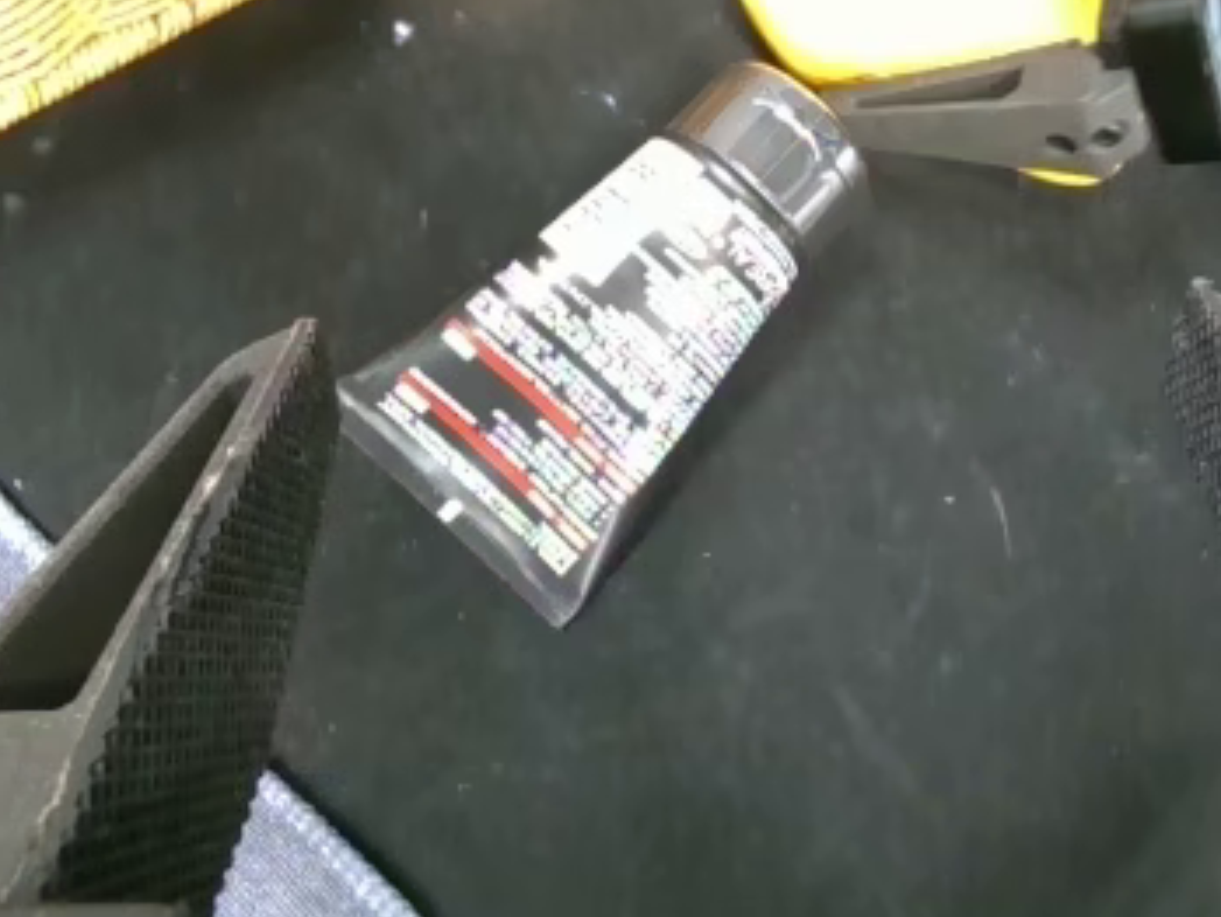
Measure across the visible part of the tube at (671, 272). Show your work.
Physical size ≈ 13.1 cm
Edges: (439, 520), (824, 109)
Apparent size = sqrt((824 - 439)^2 + (520 - 109)^2) = 563 px
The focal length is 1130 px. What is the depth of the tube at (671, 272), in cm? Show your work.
Distance = focal length * physical size / apparent size = 1130 * 13.1 / 563 = 26.3 cm
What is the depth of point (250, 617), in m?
0.094
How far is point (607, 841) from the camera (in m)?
0.247
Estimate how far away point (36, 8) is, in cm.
24.5
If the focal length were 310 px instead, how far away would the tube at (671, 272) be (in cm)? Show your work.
Distance = focal length * physical size / apparent size = 310 * 13.1 / 563 = 7.2 cm
